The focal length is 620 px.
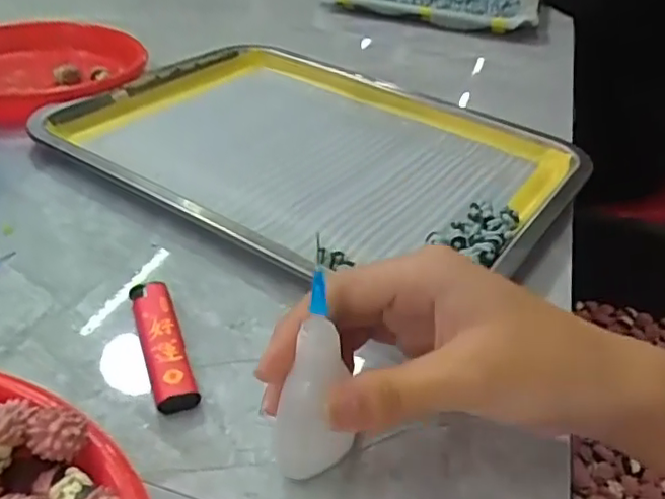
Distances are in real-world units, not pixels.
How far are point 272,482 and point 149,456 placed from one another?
51 millimetres

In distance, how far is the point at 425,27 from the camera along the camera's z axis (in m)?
0.719

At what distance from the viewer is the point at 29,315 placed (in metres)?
0.305

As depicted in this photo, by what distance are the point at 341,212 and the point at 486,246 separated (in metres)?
0.098

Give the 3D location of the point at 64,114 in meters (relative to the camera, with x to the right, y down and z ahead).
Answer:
(-0.197, -0.099, 0.454)

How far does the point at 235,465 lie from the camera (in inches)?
9.71

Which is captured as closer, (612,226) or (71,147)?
(71,147)

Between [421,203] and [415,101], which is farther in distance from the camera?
[415,101]

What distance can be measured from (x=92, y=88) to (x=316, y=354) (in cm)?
35.2

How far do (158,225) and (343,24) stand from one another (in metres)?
0.456

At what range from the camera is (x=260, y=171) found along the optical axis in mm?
425

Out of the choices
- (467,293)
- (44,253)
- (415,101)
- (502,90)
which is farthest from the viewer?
(502,90)

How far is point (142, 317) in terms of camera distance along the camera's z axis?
297 mm

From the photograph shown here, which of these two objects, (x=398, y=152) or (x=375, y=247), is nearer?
(x=375, y=247)

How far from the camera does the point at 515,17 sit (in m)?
0.769

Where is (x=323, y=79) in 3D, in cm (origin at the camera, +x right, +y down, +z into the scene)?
(-0.8, -15.2, 55.4)

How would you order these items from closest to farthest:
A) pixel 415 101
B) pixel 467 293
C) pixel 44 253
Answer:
pixel 467 293, pixel 44 253, pixel 415 101

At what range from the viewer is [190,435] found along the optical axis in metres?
0.257

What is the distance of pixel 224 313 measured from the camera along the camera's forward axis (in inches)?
12.50

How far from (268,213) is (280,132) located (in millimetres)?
92

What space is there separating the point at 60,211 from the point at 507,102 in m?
0.551

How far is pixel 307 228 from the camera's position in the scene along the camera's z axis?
0.380m

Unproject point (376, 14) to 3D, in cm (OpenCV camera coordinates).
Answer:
(5.2, -27.7, 73.1)
